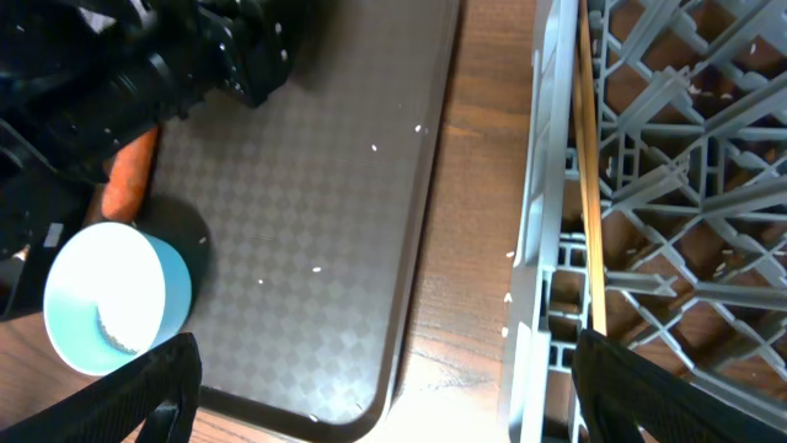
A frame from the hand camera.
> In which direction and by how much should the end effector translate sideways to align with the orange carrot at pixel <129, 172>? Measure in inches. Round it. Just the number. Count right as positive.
-9
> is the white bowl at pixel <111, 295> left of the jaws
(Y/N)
Y
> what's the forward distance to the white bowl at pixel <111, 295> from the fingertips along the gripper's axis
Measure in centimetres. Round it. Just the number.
22
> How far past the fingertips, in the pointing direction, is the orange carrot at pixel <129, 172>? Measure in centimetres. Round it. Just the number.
27
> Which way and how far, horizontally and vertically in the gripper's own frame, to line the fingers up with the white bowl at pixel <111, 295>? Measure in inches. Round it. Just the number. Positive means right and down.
(-10, 5)
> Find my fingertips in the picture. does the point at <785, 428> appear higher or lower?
lower
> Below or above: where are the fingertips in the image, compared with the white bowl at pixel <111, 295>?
below
